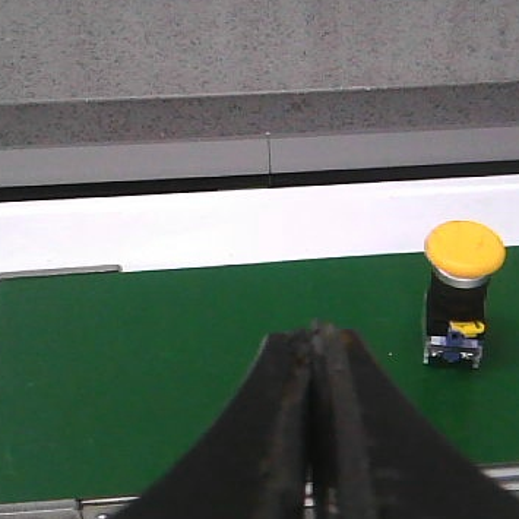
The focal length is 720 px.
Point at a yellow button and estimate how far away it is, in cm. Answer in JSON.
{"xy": [462, 247], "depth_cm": 36.2}
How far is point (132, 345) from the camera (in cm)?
39.9
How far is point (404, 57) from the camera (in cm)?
60.1
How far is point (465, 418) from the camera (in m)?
0.36
